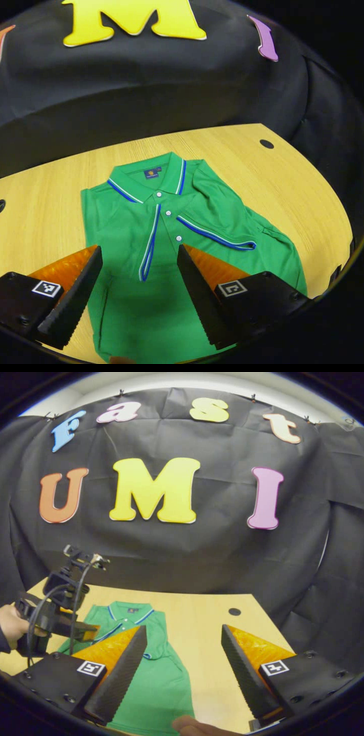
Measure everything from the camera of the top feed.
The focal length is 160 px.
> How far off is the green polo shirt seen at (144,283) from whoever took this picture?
185 millimetres
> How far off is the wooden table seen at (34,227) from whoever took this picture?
213 millimetres
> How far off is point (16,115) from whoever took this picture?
201 millimetres
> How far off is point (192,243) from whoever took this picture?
243 millimetres
